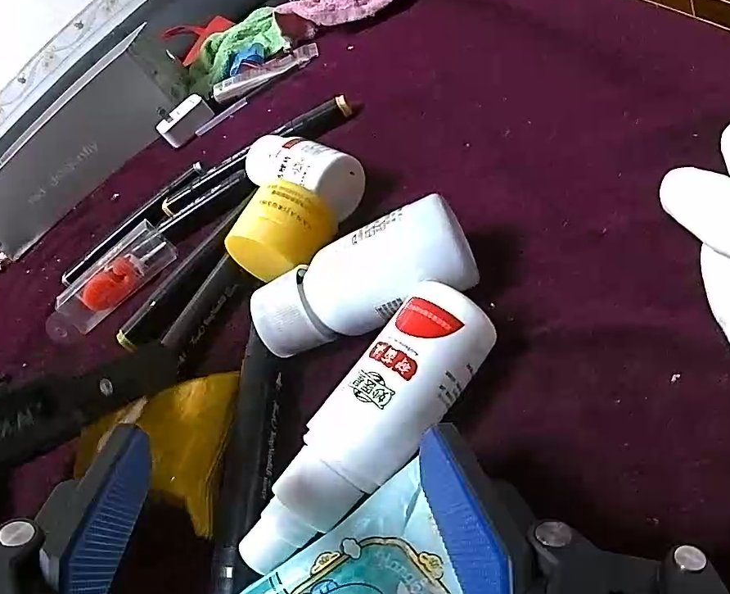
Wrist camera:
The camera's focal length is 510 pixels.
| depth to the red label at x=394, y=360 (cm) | 13.4 |
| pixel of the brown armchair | not in frame |
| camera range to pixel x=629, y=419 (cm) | 12.1 |
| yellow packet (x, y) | x=186, y=433 |
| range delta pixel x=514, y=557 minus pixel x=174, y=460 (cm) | -8.7 |
